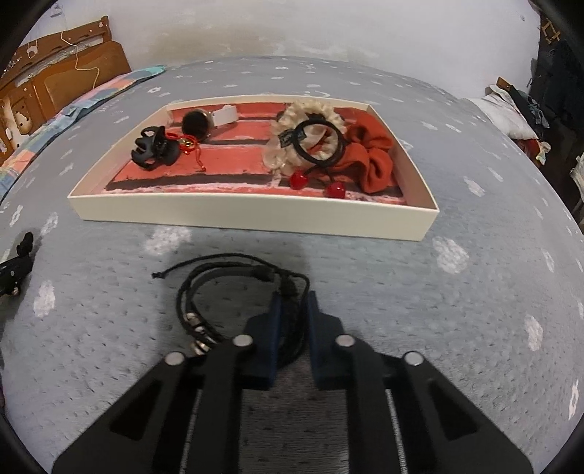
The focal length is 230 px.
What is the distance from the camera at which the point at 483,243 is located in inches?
6.23

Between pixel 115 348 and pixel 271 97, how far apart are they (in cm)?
34.4

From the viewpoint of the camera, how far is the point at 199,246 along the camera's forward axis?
0.147m

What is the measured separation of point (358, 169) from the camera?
18.3cm

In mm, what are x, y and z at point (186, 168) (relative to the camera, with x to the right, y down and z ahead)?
(-110, -74, 208)

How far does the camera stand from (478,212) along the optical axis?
0.188 metres

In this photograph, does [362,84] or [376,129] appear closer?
[376,129]

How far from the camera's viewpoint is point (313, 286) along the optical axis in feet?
0.430

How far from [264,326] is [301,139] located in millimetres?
158

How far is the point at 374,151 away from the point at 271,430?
0.220 metres

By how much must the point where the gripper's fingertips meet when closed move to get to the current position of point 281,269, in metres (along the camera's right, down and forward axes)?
(-0.008, -0.018, 0.006)

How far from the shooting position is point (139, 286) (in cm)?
12.3

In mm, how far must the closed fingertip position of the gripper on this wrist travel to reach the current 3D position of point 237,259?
45

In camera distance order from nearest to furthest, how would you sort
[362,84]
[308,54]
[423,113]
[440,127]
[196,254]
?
1. [196,254]
2. [440,127]
3. [423,113]
4. [362,84]
5. [308,54]

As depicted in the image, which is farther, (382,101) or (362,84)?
(362,84)

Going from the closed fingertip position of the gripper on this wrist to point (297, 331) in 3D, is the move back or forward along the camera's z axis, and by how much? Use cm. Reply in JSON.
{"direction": "back", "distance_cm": 1.9}

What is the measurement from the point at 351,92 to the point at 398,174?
0.389 metres

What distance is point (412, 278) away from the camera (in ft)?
0.444

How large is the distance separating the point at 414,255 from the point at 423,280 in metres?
0.022

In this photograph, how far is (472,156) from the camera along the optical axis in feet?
0.961

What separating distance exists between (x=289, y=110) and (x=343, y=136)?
58 mm

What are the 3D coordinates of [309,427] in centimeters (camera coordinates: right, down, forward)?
(0.8, 8.9, 7.8)

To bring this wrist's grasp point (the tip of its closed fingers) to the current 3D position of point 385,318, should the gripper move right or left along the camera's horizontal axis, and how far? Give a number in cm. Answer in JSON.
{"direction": "right", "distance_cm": 5.3}

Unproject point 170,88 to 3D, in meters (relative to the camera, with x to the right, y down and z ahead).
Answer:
(-0.384, -0.477, 0.512)

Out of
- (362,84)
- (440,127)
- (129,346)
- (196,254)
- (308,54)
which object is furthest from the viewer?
(308,54)

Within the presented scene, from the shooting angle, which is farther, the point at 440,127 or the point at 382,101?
the point at 382,101

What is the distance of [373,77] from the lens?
654mm
